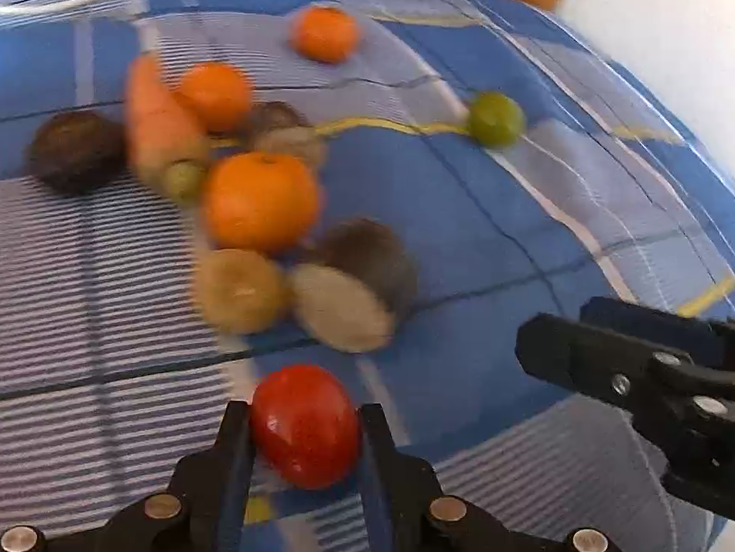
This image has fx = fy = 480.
gripper opening for the small red tomato: 1.0 inches
